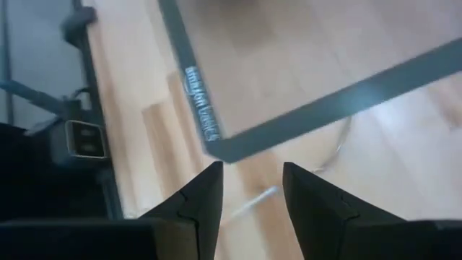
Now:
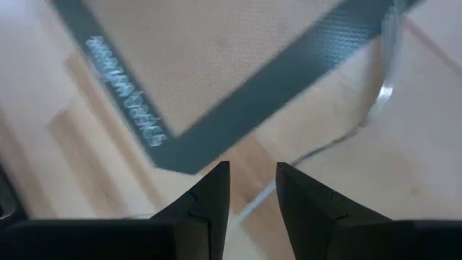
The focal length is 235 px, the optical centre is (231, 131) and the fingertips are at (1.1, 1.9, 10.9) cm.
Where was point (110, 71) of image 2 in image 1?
[195, 89]
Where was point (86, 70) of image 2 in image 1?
[180, 84]
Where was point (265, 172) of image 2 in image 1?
[274, 174]
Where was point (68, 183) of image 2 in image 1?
[144, 148]
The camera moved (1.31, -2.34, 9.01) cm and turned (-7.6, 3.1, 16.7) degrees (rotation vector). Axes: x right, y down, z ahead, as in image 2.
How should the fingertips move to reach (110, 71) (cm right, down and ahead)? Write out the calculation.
Same point in image 1: (195, 89)
Lens distortion: small
Without the rotation = (195, 89) rotated by (7.6, -3.1, -16.7) degrees = (165, 70)
Parallax in x = 165 - 110 = 55 px
Pixels from centre = 165 - 231 = -66 px
Depth = (focal length × move right - pixels from centre × move ahead) / parallax = (235 × 1.31 - (-66) × 9.01) / 55 = (307.85 - (-594.66)) / 55 = 902.51 / 55 = 16.4 cm
Right of the camera = (x - centre x) × depth / focal length = (110 - 231) × 16.4 / 235 = -8.4 cm
Down from the camera = (y - centre y) × depth / focal length = (71 - 131) × 16.4 / 235 = -4.2 cm
Offset = (right, down, depth) - fingertips = (-8.4, -4.2, 16.4) - (1.1, 1.9, 10.9) = (-9.5, -6.1, 5.5) cm
Between the fingers? no
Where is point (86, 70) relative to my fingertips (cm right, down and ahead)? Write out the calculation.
Same point in image 1: (180, 84)
Lens distortion: small
Without the rotation = (180, 84) rotated by (7.6, -3.1, -16.7) degrees = (148, 70)
Parallax in x = 148 - 86 = 62 px
Pixels from centre = 148 - 231 = -83 px
Depth = (focal length × move right - pixels from centre × move ahead) / parallax = (235 × 1.31 - (-83) × 9.01) / 62 = (307.85 - (-747.83)) / 62 = 1055.68 / 62 = 17.0 cm
Right of the camera = (x - centre x) × depth / focal length = (86 - 231) × 17.0 / 235 = -10.5 cm
Down from the camera = (y - centre y) × depth / focal length = (70 - 131) × 17.0 / 235 = -4.4 cm
Offset = (right, down, depth) - fingertips = (-10.5, -4.4, 17.0) - (1.1, 1.9, 10.9) = (-11.6, -6.3, 6.1) cm
Between the fingers? no
